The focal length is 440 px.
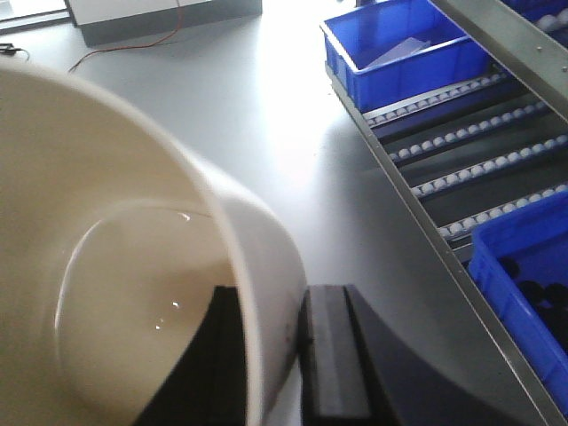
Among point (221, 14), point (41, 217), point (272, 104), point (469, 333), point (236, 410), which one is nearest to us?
point (236, 410)

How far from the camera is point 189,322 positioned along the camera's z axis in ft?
0.56

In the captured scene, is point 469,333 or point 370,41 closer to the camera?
point 469,333

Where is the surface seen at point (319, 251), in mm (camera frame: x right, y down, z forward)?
(102, 156, 1301)

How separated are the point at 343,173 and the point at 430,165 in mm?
338

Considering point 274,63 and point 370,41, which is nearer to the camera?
point 370,41

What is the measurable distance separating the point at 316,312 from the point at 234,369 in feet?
0.09

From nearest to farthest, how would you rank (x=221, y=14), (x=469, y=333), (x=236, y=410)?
(x=236, y=410), (x=469, y=333), (x=221, y=14)

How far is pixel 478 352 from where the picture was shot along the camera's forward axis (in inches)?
42.63

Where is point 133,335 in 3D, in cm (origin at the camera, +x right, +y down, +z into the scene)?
(-5.8, 5.2, 17.0)

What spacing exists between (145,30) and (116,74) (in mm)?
331

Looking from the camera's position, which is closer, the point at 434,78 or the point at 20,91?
the point at 20,91

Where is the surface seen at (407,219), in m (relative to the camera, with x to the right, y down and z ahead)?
(0.374, 0.063, 1.352)

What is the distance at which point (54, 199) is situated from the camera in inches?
6.23

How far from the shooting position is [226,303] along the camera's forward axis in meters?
0.10

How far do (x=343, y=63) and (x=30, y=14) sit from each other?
5.968 ft

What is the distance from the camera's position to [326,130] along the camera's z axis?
164.5cm

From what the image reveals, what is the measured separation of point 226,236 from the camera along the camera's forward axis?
0.09m

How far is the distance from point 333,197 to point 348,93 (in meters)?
0.34

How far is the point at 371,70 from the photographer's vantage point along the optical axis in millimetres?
1280

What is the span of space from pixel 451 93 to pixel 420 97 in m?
0.09

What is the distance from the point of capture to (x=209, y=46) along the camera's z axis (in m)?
2.09

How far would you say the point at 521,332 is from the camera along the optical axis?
833 mm
